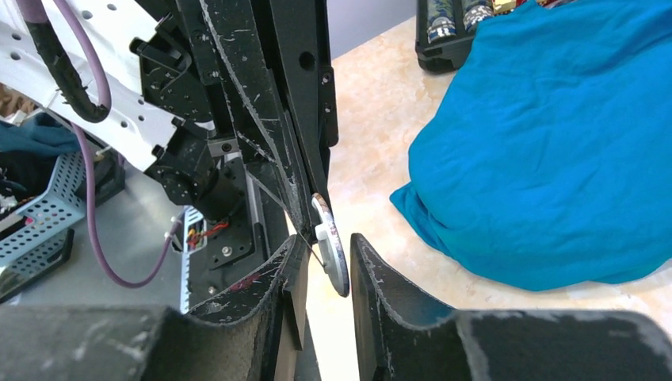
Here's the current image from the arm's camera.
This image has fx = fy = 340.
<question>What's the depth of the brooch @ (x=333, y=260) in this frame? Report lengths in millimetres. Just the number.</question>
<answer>127</answer>
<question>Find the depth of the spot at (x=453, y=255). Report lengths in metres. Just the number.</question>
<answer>0.331</answer>
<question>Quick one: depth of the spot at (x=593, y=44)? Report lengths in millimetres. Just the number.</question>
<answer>401</answer>
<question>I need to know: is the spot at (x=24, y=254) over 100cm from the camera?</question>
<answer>no</answer>
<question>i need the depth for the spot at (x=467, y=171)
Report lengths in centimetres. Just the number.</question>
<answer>36.6</answer>
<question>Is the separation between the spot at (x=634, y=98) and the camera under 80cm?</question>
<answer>yes</answer>
